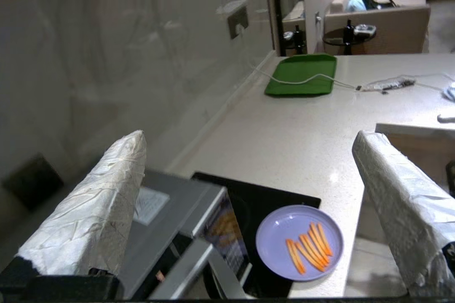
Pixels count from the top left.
what depth is the plate @ 286,223 at
A. 27.5 inches
B. 54.0 inches
Answer:
A
Looking at the plate @ 286,223, how wide is it?
A. 11.6 inches
B. 5.3 inches
C. 7.9 inches
Answer:
C
